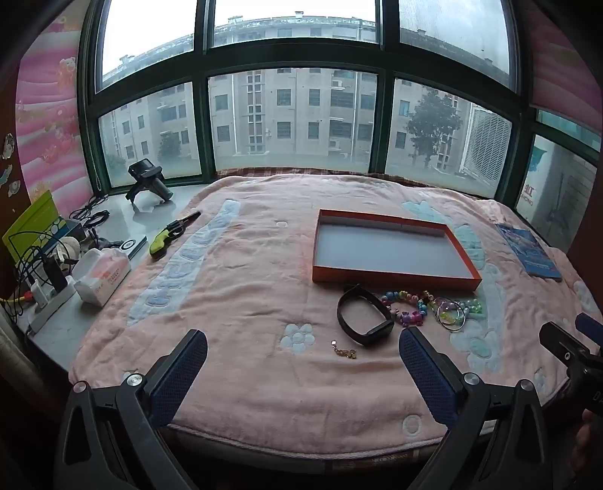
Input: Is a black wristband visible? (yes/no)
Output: yes
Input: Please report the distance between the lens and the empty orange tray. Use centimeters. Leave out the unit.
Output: 32.9
